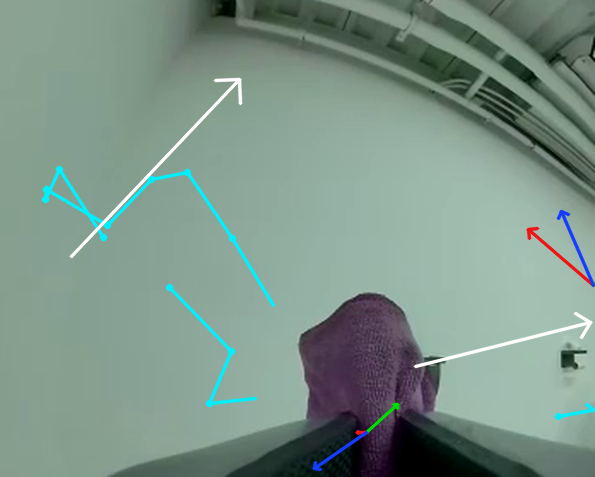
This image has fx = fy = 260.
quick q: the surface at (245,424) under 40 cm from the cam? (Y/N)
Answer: N.
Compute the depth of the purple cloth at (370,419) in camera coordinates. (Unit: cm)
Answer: 8.5 cm.
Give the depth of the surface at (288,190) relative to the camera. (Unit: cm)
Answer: 97.2 cm.
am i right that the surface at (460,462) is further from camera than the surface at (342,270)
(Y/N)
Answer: N.
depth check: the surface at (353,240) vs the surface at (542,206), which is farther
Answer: The surface at (542,206).
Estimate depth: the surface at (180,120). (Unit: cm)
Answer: 103.9 cm.
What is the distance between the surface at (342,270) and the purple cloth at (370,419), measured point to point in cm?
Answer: 80.7 cm.
